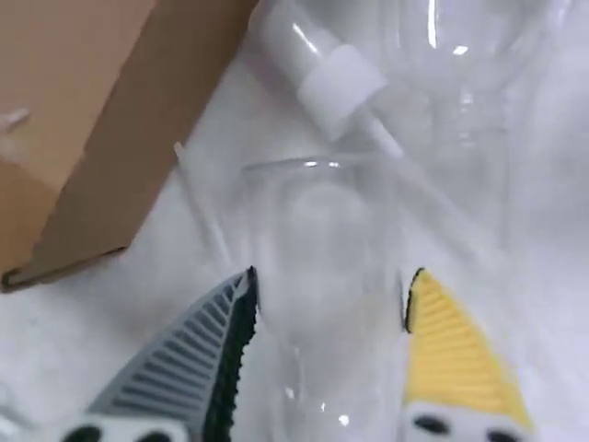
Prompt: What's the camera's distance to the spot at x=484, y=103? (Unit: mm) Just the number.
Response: 125

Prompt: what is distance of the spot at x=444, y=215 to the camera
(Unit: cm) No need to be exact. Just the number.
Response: 13

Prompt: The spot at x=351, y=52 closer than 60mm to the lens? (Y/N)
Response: N

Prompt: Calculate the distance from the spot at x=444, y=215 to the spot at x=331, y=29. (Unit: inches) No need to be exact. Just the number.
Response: 3

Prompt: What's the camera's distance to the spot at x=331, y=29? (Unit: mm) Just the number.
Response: 129

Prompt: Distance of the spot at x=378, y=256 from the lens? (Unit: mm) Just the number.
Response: 134

